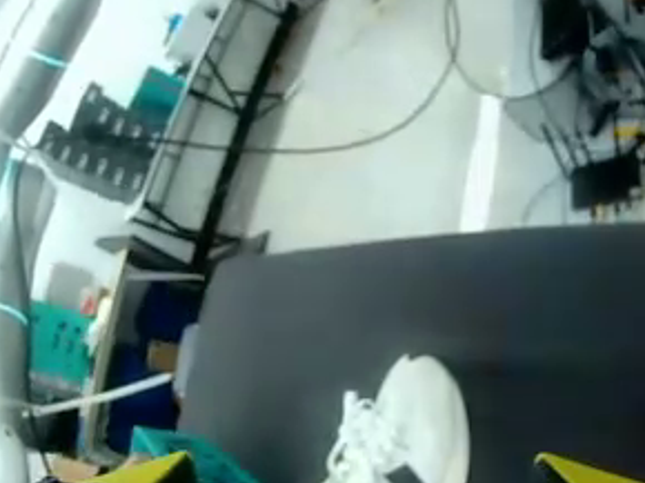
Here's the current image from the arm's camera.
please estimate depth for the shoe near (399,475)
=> Approximately 39.6 centimetres.
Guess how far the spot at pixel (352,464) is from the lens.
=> The camera is 39.8 centimetres from the spot at pixel (352,464).
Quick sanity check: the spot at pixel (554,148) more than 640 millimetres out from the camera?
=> yep
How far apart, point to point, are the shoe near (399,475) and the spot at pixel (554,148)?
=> I'd say 107.4 centimetres.
